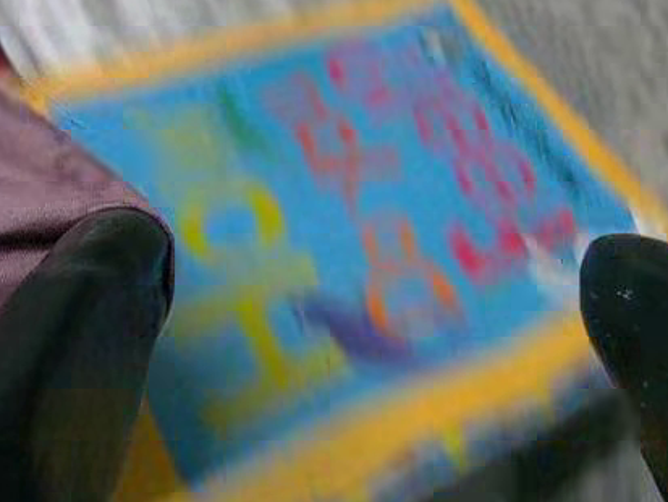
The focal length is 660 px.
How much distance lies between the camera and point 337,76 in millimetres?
245

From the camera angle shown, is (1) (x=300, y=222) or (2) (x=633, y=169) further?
(2) (x=633, y=169)

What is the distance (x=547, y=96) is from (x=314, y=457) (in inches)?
6.41

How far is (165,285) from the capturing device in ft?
0.34

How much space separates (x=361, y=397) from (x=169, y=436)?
0.170 ft

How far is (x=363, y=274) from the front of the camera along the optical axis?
0.662 feet

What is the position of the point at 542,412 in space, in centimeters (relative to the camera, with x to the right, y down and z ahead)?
(5.8, 4.5, 18.7)

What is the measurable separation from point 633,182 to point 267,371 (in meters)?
0.14

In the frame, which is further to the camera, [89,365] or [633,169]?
[633,169]

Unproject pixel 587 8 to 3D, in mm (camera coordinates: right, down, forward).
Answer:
(118, -112, 296)

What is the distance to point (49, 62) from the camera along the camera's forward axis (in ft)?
0.79

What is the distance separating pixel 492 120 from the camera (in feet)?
0.79

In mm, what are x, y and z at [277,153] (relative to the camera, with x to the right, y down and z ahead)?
(-20, -34, 222)

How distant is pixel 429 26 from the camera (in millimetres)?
267

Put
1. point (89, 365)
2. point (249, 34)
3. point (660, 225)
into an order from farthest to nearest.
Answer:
point (249, 34)
point (660, 225)
point (89, 365)

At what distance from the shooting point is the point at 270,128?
22.8 centimetres

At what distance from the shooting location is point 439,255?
0.21 metres

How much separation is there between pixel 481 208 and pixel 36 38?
0.18 metres

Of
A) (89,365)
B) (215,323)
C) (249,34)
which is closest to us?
(89,365)

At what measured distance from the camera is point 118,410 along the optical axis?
0.08 m

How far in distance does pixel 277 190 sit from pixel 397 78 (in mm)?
72

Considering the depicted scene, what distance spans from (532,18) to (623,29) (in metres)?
0.04

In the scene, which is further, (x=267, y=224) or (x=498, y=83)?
(x=498, y=83)
